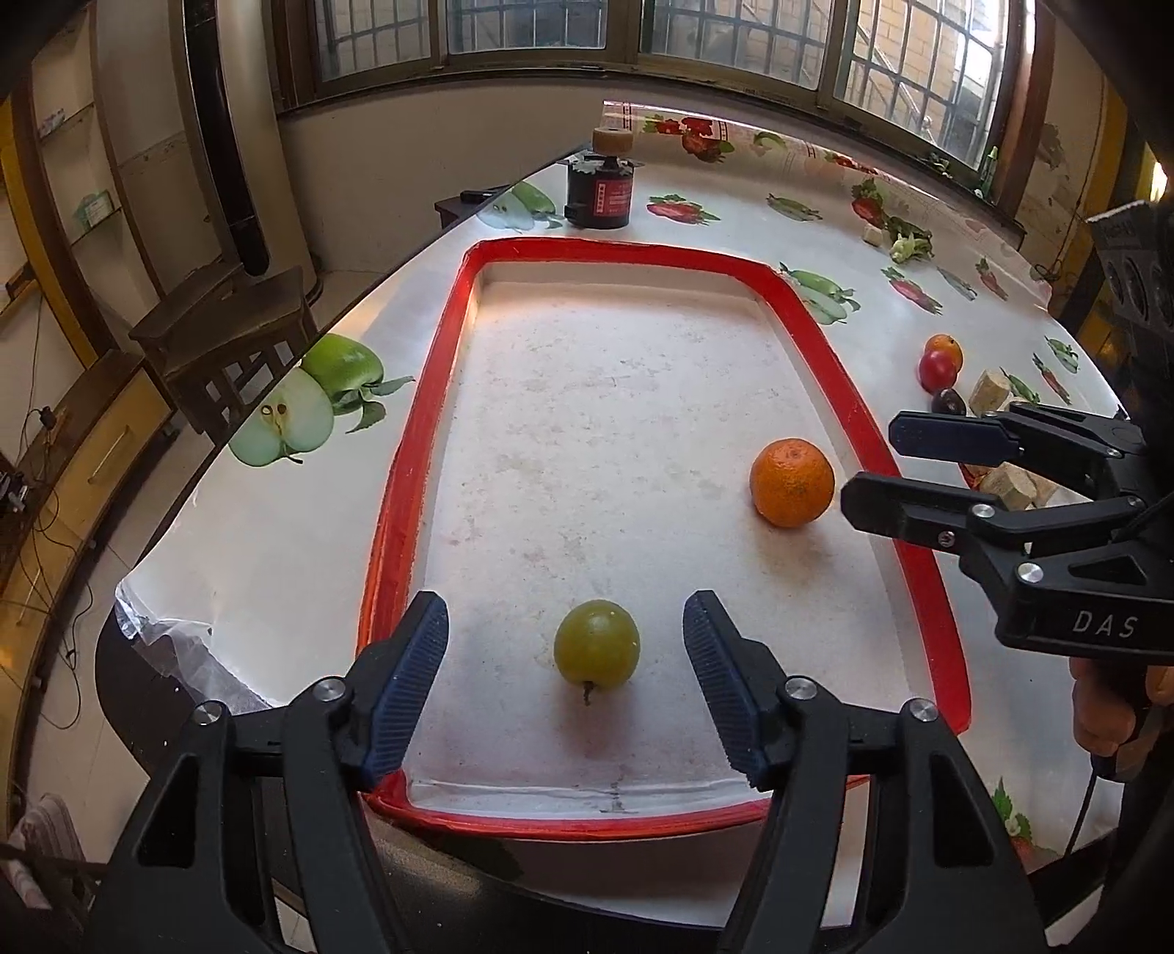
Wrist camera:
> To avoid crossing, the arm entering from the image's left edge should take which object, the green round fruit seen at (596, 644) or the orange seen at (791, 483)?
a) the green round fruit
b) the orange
a
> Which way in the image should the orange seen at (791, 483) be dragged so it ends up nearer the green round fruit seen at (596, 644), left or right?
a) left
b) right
a
